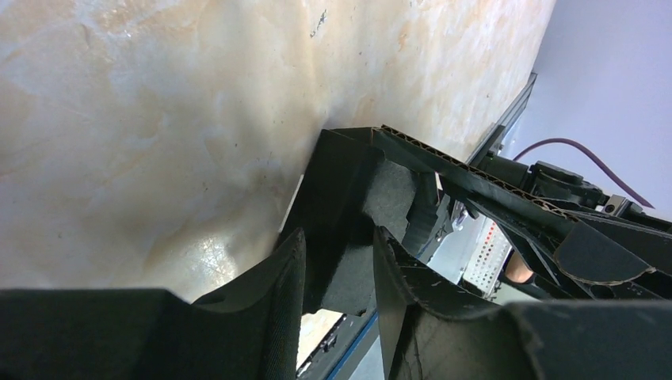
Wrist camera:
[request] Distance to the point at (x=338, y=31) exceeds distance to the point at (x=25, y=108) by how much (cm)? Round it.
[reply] About 7 cm
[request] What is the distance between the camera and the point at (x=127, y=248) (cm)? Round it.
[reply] About 10 cm
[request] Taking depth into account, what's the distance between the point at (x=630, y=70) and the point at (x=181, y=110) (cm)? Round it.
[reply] About 75 cm
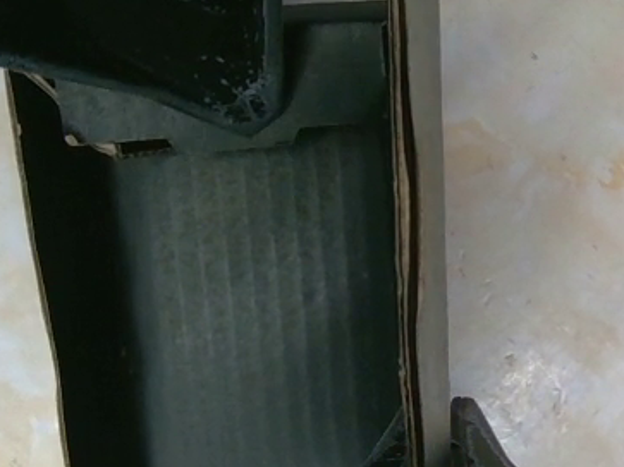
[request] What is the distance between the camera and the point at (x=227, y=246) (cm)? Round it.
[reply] About 20 cm
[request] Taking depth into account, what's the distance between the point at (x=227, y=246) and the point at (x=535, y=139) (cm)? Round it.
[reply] About 9 cm
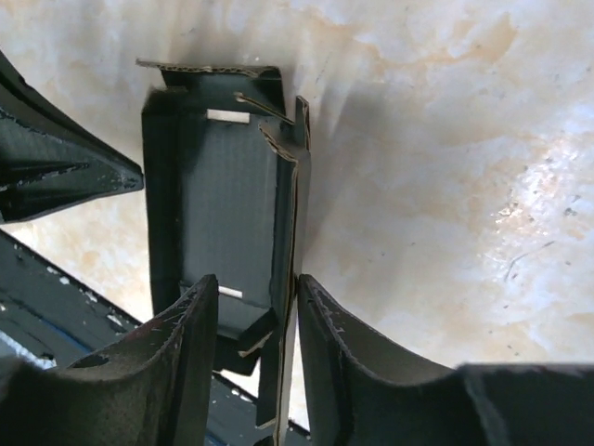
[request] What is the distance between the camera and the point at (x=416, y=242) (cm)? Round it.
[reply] About 23 cm
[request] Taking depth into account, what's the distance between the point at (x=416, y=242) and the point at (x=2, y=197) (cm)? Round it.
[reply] About 23 cm
